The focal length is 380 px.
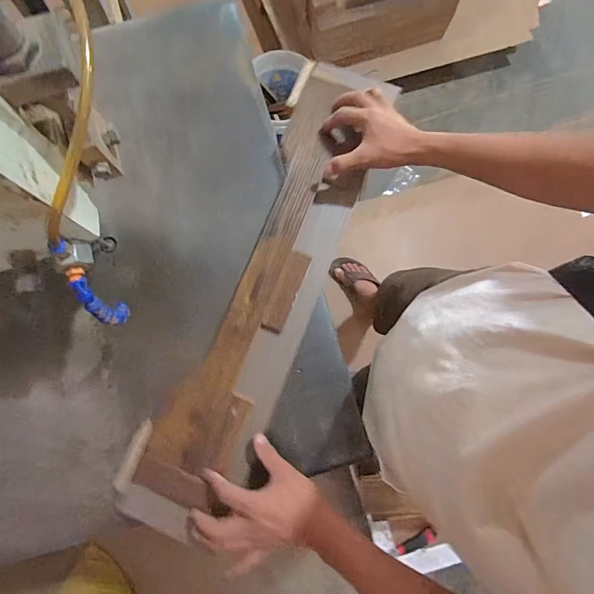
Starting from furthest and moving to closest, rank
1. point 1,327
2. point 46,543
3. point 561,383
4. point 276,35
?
1. point 276,35
2. point 1,327
3. point 46,543
4. point 561,383

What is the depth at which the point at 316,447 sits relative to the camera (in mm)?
516

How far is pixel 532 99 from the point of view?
1.733m

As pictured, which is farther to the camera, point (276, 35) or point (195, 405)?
point (276, 35)

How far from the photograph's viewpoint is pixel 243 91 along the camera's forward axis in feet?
1.987

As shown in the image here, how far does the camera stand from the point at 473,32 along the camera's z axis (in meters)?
1.515

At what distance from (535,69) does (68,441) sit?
84.37 inches

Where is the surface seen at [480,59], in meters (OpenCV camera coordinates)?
(0.755, -0.983, 1.591)

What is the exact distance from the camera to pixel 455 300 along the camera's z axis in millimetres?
455

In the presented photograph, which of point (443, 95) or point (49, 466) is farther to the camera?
point (443, 95)

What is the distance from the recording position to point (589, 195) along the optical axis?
386mm

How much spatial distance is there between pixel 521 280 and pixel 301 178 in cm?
31.1

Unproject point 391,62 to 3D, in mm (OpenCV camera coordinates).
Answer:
(372, -941, 1514)

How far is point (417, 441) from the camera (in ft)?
1.137

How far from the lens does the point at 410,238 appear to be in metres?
1.487

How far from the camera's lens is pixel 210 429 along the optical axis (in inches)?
19.17

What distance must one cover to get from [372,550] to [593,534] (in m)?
0.264

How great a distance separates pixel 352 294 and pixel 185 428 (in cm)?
93.2

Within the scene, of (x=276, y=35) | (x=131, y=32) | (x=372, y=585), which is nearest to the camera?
(x=372, y=585)

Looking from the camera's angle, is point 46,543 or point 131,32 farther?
point 131,32

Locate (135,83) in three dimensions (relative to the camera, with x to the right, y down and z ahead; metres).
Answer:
(-0.261, -0.343, 0.580)

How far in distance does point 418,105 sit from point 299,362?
1.548 metres

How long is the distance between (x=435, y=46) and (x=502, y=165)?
1414 millimetres
